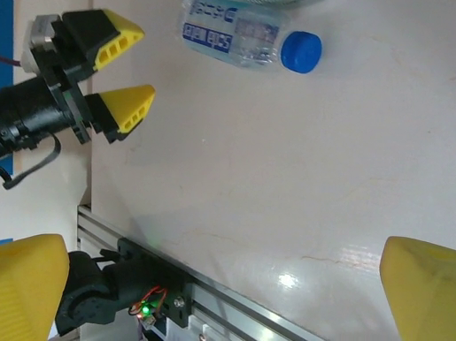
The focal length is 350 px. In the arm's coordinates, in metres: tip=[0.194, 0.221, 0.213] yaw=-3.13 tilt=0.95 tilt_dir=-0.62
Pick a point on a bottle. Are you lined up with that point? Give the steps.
Bottle: pixel (235, 32)
Going straight down, the gripper lands at: (454, 188)
Offset right in the picture ≈ -0.147 m
Offset up in the picture ≈ 0.125 m
Picture right, in the arm's axes = (cos(yaw), sin(yaw)) = (cos(-3.13), sin(-3.13)) = (-1.000, -0.012)
Picture up, in the arm's axes = (-sin(yaw), cos(yaw)) = (0.012, -1.000)
Move = offset right · picture right + offset up · picture up = -0.147 · (-1.000, -0.012) + 0.125 · (0.012, -1.000) = (0.148, -0.123) m
Goal = tip + move = (0.194, 0.221) + (0.148, -0.123) = (0.342, 0.098) m
Distance to move = √(0.148² + (-0.123)²) = 0.192 m
Lined up (within 0.02 m)? 0.192 ≥ 0.02, so no
